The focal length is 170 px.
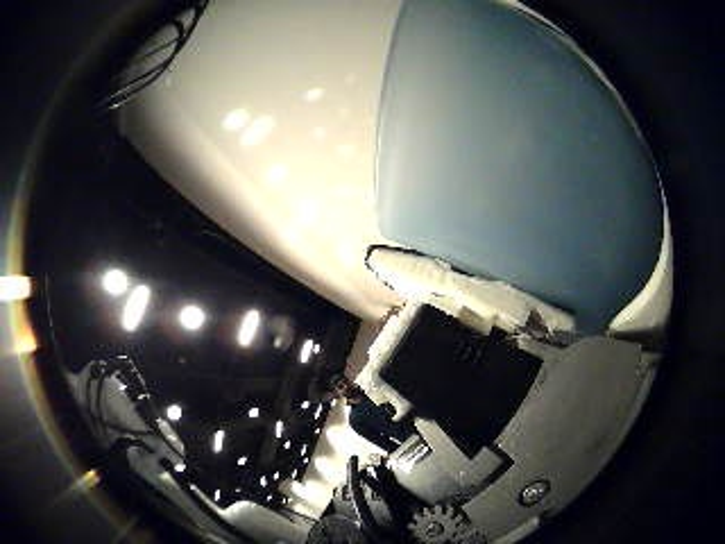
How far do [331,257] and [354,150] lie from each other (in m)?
1.233

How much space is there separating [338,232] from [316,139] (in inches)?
28.05

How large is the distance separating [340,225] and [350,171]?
0.475m

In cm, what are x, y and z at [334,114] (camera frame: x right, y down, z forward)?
(-10.2, -54.2, 47.9)

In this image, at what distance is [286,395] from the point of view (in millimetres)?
3343

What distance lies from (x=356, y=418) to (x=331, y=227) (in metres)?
1.583

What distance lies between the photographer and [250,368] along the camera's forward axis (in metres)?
2.872

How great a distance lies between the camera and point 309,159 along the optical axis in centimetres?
71.3

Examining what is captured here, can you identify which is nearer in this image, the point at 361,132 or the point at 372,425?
the point at 361,132

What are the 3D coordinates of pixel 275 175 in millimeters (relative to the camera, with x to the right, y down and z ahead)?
(-514, -539, 871)

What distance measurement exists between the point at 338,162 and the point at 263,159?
1.515 feet

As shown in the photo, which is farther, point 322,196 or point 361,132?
point 322,196

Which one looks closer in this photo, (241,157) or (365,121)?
(365,121)

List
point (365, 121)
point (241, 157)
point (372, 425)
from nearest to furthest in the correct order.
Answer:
point (365, 121) < point (241, 157) < point (372, 425)

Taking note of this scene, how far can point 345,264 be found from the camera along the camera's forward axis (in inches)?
71.16

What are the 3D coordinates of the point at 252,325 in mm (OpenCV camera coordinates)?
(-1936, 1009, 2628)

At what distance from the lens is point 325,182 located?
2.730 feet

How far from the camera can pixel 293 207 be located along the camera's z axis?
1124 millimetres

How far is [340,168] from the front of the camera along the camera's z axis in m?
0.719

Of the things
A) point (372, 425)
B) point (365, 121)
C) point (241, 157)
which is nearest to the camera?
point (365, 121)

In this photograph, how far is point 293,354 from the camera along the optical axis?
3825 millimetres

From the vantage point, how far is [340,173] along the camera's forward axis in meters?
0.745

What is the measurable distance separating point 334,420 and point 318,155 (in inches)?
276.62
